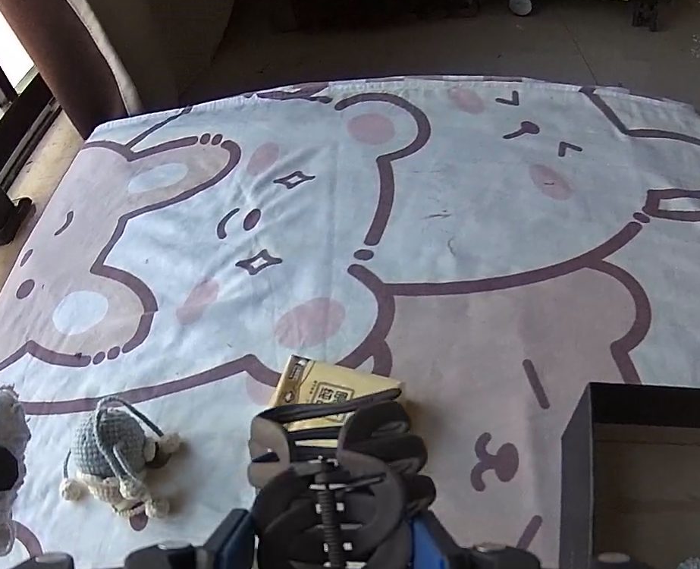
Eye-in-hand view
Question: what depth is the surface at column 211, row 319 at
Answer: 41.3 cm

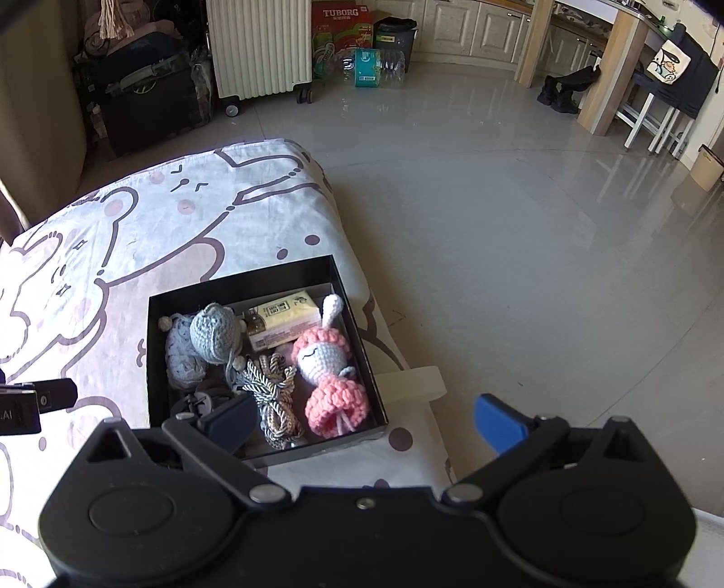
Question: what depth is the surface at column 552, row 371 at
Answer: 54.4 cm

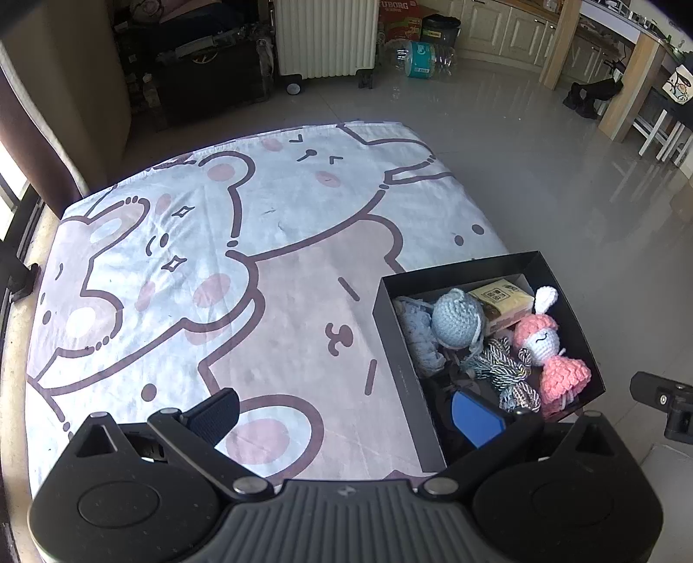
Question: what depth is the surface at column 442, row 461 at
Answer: 22.3 cm

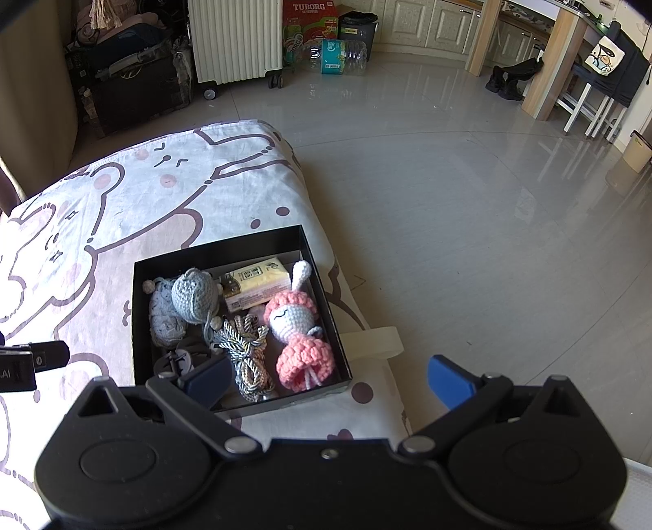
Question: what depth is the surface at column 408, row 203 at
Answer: 71.2 cm

